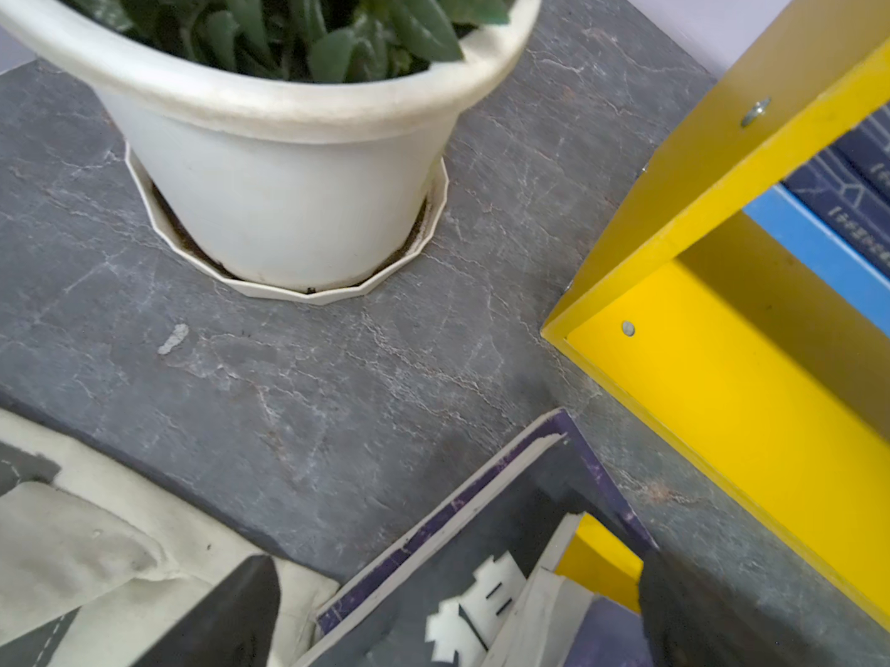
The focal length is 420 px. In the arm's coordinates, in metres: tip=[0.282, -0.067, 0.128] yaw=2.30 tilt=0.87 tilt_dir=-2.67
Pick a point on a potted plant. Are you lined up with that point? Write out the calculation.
Potted plant: pixel (286, 88)
Going straight down, the gripper lands at: (372, 547)
Gap right in the image ≈ -0.044 m
Gap up in the image ≈ 0.100 m
Image right, in the arm's axes = (cos(yaw), sin(yaw)) = (cos(2.30), sin(2.30)) = (-0.666, 0.746)
Image up, in the arm's axes = (-sin(yaw), cos(yaw)) = (-0.746, -0.666)
Move = gap right * image right + gap up * image up = -0.044 * (-0.666, 0.746) + 0.100 * (-0.746, -0.666) = (-0.045, -0.099) m
New position = tip + move = (0.282, -0.067) + (-0.045, -0.099) = (0.237, -0.166) m
Length of the move = sqrt((-0.045)^2 + (-0.099)^2) = 0.109 m
Lined up (within 0.02 m)? 0.109 >= 0.02, so no
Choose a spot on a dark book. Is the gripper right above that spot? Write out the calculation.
Dark book: pixel (826, 184)
Going straight down, the gripper lands at: (372, 547)
Gap right in the image ≈ 0.106 m
Gap up in the image ≈ 0.098 m
Image right, in the arm's axes = (cos(yaw), sin(yaw)) = (cos(2.30), sin(2.30)) = (-0.666, 0.746)
Image up, in the arm's axes = (-sin(yaw), cos(yaw)) = (-0.746, -0.666)
Move = gap right * image right + gap up * image up = 0.106 * (-0.666, 0.746) + 0.098 * (-0.746, -0.666) = (-0.144, 0.014) m
New position = tip + move = (0.282, -0.067) + (-0.144, 0.014) = (0.138, -0.053) m
Length of the move = sqrt((-0.144)^2 + 0.014^2) = 0.145 m
Lined up (within 0.02 m)? 0.145 >= 0.02, so no
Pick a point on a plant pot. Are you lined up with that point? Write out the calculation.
Plant pot: pixel (290, 171)
Going straight down, the gripper lands at: (372, 547)
Gap right in the image ≈ -0.045 m
Gap up in the image ≈ 0.107 m
Image right, in the arm's axes = (cos(yaw), sin(yaw)) = (cos(2.30), sin(2.30)) = (-0.666, 0.746)
Image up, in the arm's axes = (-sin(yaw), cos(yaw)) = (-0.746, -0.666)
Move = gap right * image right + gap up * image up = -0.045 * (-0.666, 0.746) + 0.107 * (-0.746, -0.666) = (-0.050, -0.105) m
New position = tip + move = (0.282, -0.067) + (-0.050, -0.105) = (0.232, -0.172) m
Length of the move = sqrt((-0.050)^2 + (-0.105)^2) = 0.116 m
Lined up (within 0.02 m)? 0.116 >= 0.02, so no
